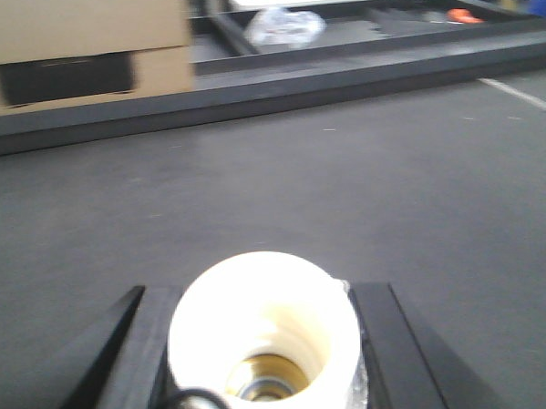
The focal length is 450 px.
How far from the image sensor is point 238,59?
977 millimetres

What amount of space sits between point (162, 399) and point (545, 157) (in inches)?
36.71

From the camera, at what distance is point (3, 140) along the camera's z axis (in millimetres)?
824

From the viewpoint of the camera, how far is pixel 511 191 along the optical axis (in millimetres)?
759

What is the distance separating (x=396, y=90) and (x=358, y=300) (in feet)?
3.557

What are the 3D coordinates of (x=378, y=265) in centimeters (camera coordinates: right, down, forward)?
(14.2, 8.2, 61.4)

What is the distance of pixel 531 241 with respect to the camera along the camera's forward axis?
2.167 feet

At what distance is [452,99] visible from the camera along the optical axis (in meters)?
1.054

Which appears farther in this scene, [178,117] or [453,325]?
[178,117]

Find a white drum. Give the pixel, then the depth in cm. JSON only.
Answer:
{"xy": [263, 342], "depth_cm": 13.4}

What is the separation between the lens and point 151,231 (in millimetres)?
665

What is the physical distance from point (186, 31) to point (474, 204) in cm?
57.8

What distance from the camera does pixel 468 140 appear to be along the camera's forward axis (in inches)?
35.32

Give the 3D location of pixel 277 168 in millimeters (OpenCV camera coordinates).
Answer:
(8, -64, 807)

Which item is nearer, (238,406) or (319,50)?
(238,406)

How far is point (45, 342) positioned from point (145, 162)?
1.267ft

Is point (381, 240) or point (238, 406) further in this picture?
point (381, 240)

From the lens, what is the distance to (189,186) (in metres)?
0.759
